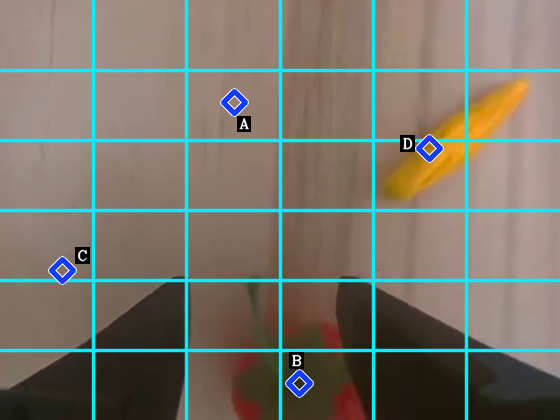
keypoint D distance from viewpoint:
6in.
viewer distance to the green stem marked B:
5in.
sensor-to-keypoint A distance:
5in.
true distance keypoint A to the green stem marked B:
3in.
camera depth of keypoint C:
5in.
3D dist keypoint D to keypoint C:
5in.
